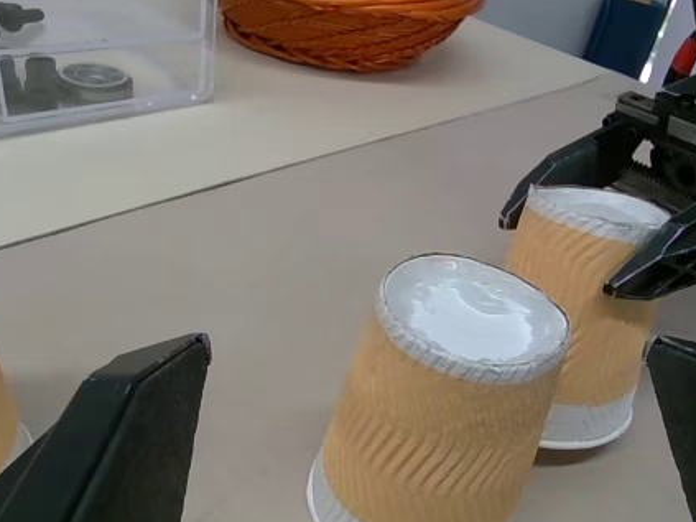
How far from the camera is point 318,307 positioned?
300 millimetres

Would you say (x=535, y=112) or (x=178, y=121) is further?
(x=535, y=112)

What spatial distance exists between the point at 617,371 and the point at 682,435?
0.506 feet

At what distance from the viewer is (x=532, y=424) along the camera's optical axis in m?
0.17

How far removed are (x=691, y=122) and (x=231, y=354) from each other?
0.20 m

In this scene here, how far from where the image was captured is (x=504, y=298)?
0.18m

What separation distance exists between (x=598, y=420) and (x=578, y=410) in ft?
0.04

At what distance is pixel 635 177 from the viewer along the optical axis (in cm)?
27.7

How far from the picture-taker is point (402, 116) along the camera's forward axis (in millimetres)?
524

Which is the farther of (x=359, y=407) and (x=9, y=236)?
(x=9, y=236)

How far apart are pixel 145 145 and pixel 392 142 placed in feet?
0.56

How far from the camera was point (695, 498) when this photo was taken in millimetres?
85

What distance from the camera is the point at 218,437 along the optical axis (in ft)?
0.75

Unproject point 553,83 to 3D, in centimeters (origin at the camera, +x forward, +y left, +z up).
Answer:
(68.5, -21.4, 18.5)

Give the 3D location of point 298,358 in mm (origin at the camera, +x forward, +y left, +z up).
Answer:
(269, 20, -41)

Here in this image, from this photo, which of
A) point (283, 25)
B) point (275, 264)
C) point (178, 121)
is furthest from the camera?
point (283, 25)

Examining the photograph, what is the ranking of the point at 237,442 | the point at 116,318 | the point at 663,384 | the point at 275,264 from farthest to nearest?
1. the point at 275,264
2. the point at 116,318
3. the point at 237,442
4. the point at 663,384

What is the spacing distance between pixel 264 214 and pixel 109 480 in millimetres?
303

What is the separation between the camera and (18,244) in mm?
309

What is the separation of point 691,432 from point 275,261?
0.26 meters

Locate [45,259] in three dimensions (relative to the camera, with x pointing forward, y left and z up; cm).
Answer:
(30.1, 13.7, 0.0)

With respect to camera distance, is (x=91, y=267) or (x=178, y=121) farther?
(x=178, y=121)

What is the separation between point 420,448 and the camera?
0.560 feet
